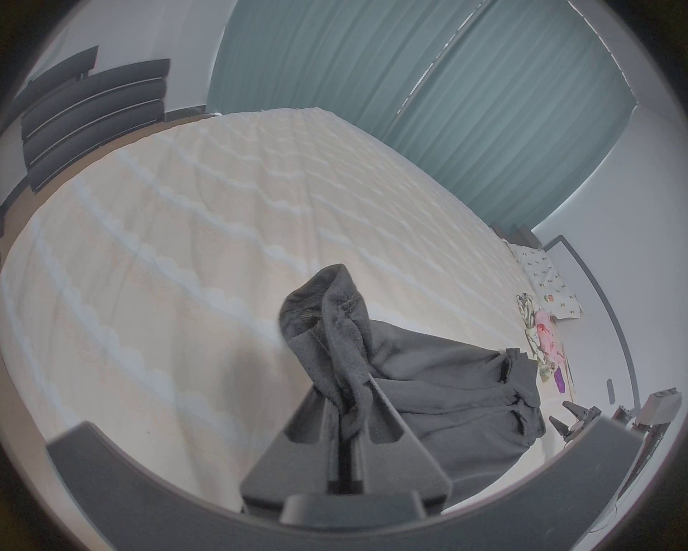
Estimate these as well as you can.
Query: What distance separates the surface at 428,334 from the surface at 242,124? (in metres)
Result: 0.523 m
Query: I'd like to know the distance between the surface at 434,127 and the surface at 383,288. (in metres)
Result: 1.481 m
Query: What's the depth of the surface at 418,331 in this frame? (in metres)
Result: 0.214 m
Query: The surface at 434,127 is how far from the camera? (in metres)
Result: 1.036 m
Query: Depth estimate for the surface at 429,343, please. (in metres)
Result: 0.201 m
